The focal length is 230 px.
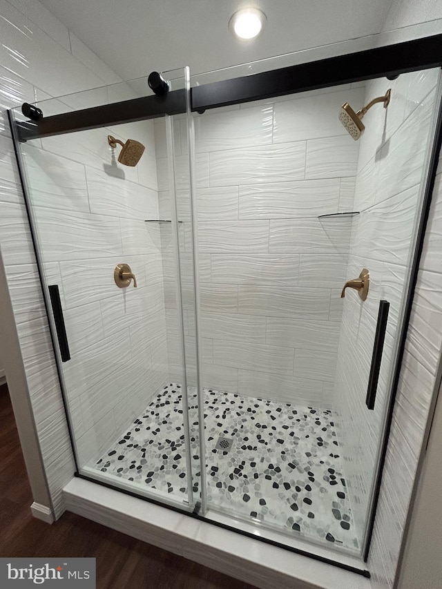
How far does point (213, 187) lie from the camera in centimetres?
157

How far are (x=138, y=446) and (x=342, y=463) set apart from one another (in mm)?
1163

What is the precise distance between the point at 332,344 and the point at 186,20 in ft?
5.98

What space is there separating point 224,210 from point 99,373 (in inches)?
49.5

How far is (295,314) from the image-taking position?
1.61 metres

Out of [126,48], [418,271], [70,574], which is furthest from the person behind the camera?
[126,48]

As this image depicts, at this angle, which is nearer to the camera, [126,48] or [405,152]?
[405,152]

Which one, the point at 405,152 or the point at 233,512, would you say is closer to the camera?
the point at 405,152

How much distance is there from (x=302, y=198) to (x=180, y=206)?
940 mm

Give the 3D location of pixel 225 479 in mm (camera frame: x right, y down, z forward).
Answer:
(23, 947, 1198)

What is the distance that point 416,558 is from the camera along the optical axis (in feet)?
1.95

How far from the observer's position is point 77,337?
3.79ft

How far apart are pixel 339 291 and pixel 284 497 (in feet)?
3.74

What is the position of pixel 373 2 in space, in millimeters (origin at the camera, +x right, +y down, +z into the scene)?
(586, -1124, 901)

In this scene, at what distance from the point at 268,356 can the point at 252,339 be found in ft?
0.58

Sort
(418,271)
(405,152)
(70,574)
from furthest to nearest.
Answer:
1. (70,574)
2. (405,152)
3. (418,271)

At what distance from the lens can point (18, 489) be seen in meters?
1.22

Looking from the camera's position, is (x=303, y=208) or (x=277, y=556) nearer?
(x=277, y=556)

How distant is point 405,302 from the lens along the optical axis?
671 millimetres

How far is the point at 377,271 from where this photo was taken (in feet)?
3.09

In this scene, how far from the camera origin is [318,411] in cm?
168

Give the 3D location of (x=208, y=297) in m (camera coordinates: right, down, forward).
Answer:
(-0.10, 0.02, 1.76)

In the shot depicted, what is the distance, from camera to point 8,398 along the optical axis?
6.38 feet
